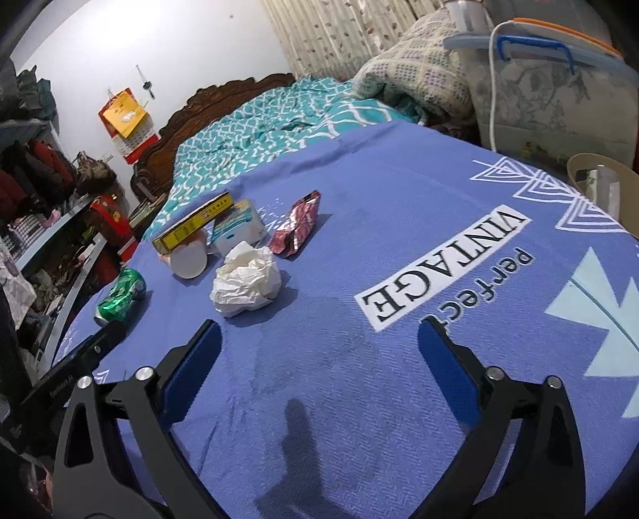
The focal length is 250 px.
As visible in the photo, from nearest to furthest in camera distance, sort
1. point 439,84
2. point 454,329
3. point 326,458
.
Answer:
point 326,458
point 454,329
point 439,84

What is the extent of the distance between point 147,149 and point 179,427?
2304 mm

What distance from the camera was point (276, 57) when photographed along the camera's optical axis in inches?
69.44

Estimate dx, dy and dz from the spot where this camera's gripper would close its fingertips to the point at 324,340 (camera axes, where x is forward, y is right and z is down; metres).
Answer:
(0.033, 0.002, 0.021)

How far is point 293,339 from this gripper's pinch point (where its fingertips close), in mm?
53

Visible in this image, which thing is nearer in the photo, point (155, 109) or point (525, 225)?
point (525, 225)

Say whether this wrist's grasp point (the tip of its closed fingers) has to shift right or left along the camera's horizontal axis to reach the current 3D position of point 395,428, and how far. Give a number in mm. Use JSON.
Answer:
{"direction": "right", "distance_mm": 39}

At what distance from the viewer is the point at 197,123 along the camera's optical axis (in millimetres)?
1720

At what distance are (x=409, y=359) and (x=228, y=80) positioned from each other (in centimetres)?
244.2

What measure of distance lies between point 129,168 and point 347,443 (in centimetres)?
245.2

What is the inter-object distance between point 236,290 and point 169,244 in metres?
0.149

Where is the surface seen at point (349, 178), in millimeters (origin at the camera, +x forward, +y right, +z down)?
(348, 44, -115)

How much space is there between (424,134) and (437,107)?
223 mm

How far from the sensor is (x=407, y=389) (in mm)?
116

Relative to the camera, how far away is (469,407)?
0.060 m

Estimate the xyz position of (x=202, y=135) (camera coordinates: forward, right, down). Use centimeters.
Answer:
(166.6, -95.6, -99.0)

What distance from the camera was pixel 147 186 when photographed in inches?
68.46

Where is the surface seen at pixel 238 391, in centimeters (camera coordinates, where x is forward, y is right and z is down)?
(15.2, -5.9, 9.8)

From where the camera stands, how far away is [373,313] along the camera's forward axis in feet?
0.538

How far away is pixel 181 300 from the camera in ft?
0.899

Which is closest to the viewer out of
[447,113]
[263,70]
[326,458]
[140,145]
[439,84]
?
[326,458]

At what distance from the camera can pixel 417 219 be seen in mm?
218

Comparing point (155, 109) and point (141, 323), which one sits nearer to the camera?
point (141, 323)

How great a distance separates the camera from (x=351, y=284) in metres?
0.192

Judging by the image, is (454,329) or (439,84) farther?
(439,84)

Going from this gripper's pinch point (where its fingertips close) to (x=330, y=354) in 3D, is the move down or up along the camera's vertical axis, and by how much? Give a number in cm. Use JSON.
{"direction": "down", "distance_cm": 2.7}

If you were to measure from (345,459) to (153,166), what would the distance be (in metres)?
2.349
